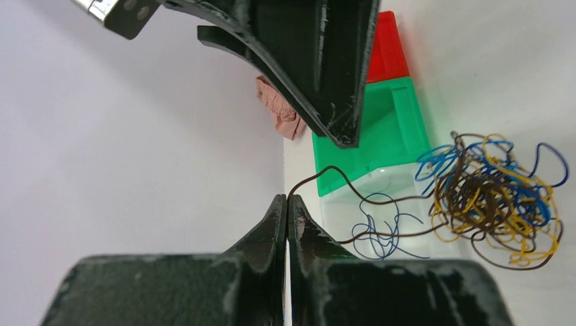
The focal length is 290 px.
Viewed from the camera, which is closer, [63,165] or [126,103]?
[63,165]

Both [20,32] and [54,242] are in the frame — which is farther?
[20,32]

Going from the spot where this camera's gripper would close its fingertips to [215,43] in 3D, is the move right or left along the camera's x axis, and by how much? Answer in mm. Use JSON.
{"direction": "left", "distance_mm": 51}

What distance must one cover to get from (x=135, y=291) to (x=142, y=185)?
711mm

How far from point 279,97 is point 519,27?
1.527 ft

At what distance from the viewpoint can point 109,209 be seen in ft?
2.047

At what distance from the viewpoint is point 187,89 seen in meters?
0.765

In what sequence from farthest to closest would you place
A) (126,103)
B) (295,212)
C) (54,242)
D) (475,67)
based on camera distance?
(126,103) > (54,242) > (475,67) > (295,212)

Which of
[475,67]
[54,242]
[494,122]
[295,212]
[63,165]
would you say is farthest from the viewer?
[63,165]

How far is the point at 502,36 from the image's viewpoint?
0.311 meters

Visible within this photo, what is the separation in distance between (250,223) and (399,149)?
17.48 inches

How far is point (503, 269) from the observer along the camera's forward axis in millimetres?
291

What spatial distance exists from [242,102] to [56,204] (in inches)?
19.04

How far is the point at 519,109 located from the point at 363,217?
262mm

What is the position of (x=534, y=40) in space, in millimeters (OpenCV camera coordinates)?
(236, -121, 284)

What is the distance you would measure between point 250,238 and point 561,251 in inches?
11.75

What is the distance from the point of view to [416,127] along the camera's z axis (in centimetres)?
36.2

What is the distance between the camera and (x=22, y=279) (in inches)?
21.31

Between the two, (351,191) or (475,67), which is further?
(351,191)

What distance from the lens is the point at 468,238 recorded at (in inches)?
12.58

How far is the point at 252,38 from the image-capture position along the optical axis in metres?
0.133

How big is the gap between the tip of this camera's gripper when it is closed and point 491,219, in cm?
22.3

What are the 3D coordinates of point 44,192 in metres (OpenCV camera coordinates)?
(-0.503, 0.058, 0.588)

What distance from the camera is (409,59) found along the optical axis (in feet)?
1.396

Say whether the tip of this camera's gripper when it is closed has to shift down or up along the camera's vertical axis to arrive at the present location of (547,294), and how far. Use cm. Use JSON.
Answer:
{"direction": "down", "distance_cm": 9.7}

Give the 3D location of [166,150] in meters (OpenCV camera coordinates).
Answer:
(-0.305, -0.032, 0.703)

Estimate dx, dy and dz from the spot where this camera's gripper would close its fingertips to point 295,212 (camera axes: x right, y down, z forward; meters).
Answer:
(0.003, 0.000, -0.034)
